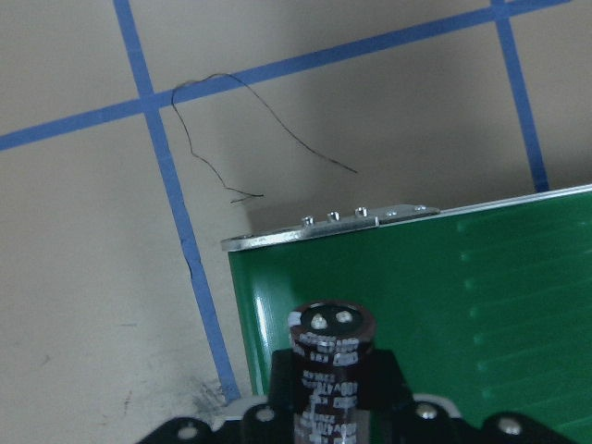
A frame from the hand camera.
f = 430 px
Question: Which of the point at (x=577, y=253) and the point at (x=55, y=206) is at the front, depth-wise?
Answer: the point at (x=577, y=253)

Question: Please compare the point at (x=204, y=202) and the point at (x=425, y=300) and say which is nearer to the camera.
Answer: the point at (x=425, y=300)

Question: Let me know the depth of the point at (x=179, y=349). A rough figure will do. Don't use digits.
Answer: thirty centimetres

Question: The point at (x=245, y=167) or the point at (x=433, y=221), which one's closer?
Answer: the point at (x=433, y=221)

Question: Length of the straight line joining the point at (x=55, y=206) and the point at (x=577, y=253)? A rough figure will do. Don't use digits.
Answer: thirty-two centimetres

